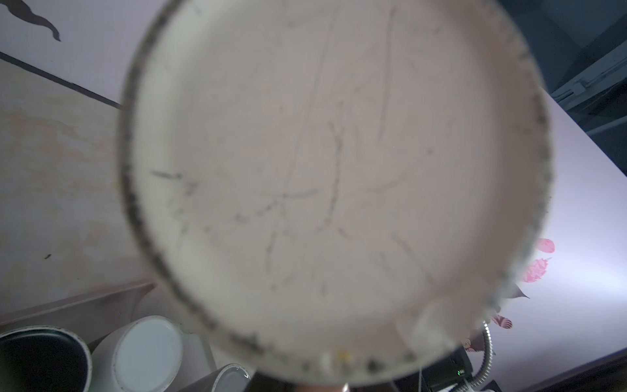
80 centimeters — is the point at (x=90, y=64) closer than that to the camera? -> yes
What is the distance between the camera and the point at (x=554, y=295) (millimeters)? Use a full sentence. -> The point at (x=554, y=295) has a depth from the camera of 558 millimeters.
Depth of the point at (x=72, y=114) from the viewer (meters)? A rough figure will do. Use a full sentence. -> The range from the camera to the point at (x=72, y=114) is 0.38 meters.
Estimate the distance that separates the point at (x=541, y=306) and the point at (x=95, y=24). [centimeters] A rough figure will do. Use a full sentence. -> The distance separating the point at (x=541, y=306) and the point at (x=95, y=24) is roughly 115 centimeters.
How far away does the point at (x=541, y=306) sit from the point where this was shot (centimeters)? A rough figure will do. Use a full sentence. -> The estimated depth of the point at (x=541, y=306) from the camera is 56 centimeters.
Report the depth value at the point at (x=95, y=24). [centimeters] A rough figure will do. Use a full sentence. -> Relative to the camera, the point at (x=95, y=24) sits at a depth of 40 centimeters.
